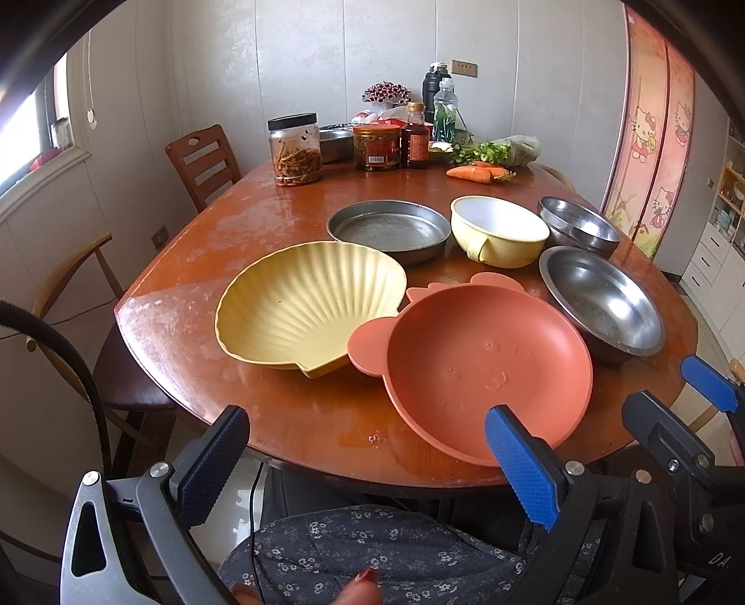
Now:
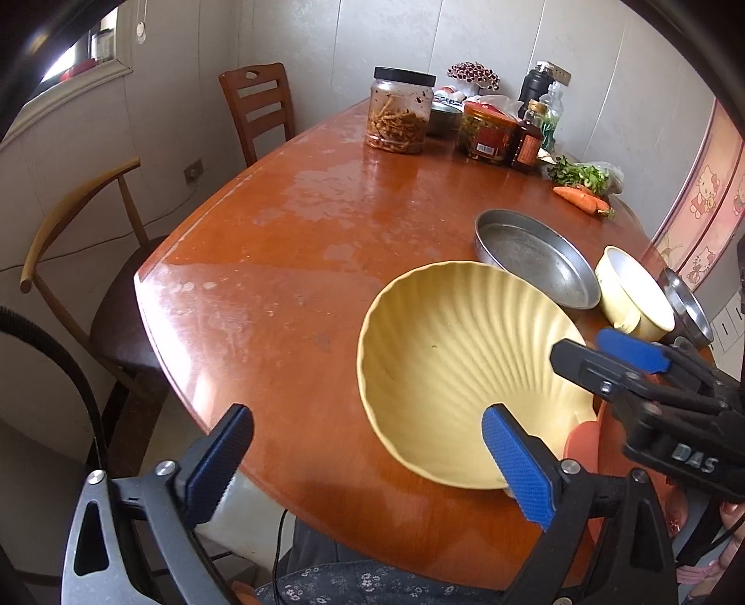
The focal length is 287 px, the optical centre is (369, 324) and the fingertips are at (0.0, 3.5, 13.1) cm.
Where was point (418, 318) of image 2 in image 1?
[269, 286]
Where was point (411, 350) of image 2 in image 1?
[262, 304]
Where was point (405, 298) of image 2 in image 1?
[257, 276]
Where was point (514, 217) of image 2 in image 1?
[374, 204]
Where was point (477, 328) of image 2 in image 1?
[316, 284]
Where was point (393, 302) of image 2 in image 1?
[248, 280]
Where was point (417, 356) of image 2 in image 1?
[267, 308]
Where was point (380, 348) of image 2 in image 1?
[238, 308]
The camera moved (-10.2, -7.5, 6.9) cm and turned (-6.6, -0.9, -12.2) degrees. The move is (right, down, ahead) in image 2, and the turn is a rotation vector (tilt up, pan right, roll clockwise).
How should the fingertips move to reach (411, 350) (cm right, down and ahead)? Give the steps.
Match in image 1: (262, 304)
Lens distortion: small
Corrected for the turn = (262, 304) rotated by (6.6, 0.9, 12.2) degrees = (275, 249)
Parallax in x = 275 - 411 = -136 px
Pixels from centre = 275 - 369 = -94 px
Depth = (focal length * move right - pixels from centre * move ahead) / parallax = (287 * (-10.2) - (-94) * 6.9) / (-136) = (-2927.4 - (-648.6)) / (-136) = -2278.8 / (-136) = 16.8 cm
Right of the camera = (x - centre x) * depth / focal length = (411 - 369) * 16.8 / 287 = 2.5 cm
Down from the camera = (y - centre y) * depth / focal length = (350 - 324) * 16.8 / 287 = 1.5 cm
Offset = (right, down, depth) - fingertips = (2.5, 1.5, 16.8) - (0.0, 3.5, 13.1) = (2.5, -2.0, 3.7) cm
Between the fingers? no
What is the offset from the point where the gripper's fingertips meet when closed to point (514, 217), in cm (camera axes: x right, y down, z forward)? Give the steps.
Match in image 1: (374, 204)
Lens distortion: too large to triangulate
Depth by eye: about 26.1 cm
Right of the camera: about 15.4 cm
Down from the camera: about -11.5 cm
Offset = (right, down, depth) - fingertips = (15.4, -11.5, 26.1) - (0.0, 3.5, 13.1) = (15.4, -15.0, 13.0) cm
Between the fingers? no
